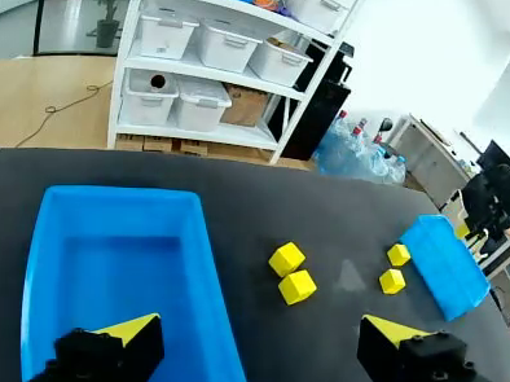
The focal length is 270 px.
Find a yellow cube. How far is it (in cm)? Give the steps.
Location: (297, 285)
Edges: (283, 293), (310, 279)
Apparent size = sqrt((310 - 283)^2 + (293 - 279)^2) = 30 px
True size ≈ 3.8 cm
Depth = focal length * true size / apparent size = 270 * 3.8 / 30 = 34.2 cm
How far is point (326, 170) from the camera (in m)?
2.027
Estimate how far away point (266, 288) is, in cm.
33.4
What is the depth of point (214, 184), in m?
0.424
